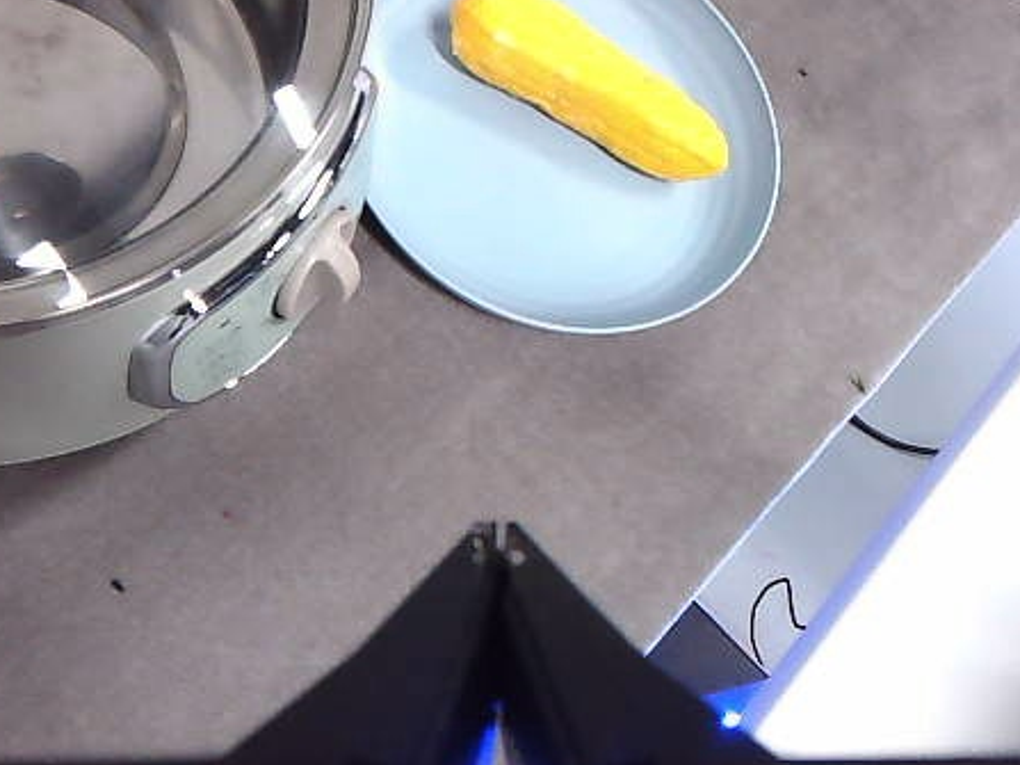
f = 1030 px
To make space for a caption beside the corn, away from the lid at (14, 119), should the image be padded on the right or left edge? right
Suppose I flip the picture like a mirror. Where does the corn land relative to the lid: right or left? left
